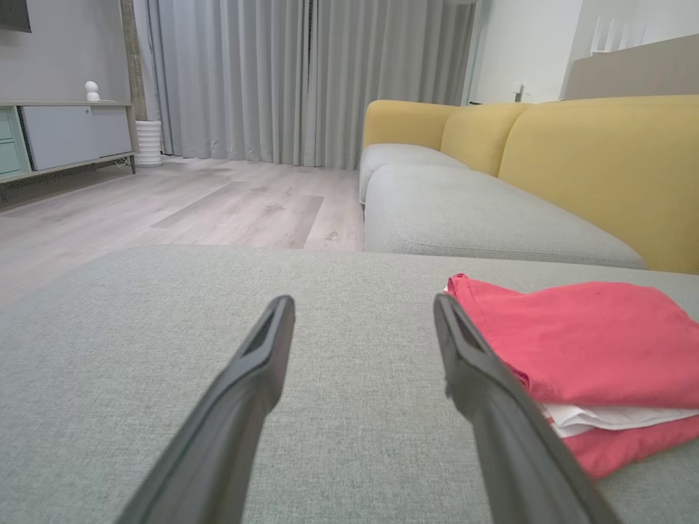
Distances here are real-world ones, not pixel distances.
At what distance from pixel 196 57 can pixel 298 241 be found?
9.244ft

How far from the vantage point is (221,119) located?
3583mm

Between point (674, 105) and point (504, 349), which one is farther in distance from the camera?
point (674, 105)

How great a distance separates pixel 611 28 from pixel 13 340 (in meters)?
2.223

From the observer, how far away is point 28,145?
178.5 centimetres

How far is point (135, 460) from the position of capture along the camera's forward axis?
0.623ft

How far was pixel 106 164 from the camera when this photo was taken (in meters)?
2.852

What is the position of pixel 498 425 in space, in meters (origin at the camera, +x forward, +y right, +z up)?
(0.064, 0.028, -0.031)

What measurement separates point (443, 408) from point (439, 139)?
2.754 metres

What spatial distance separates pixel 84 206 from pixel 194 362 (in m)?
2.103

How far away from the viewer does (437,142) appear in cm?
271.6

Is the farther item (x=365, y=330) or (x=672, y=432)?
(x=365, y=330)

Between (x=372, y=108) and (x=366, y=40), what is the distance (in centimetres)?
100.9

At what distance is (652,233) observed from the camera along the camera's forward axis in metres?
0.738

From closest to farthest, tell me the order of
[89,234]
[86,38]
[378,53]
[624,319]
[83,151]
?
[624,319], [89,234], [83,151], [86,38], [378,53]

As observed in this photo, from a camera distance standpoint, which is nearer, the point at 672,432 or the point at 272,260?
the point at 672,432

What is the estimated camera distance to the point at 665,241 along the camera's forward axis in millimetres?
702

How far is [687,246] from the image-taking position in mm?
662

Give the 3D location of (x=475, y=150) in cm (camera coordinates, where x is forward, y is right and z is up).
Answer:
(194.7, 69.0, 61.4)

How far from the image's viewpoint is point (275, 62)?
3.379 m

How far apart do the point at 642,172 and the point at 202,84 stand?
3709mm

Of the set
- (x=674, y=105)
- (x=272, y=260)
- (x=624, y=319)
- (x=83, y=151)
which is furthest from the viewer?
(x=83, y=151)

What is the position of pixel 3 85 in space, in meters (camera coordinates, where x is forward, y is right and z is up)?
(1.964, -1.923, 0.984)
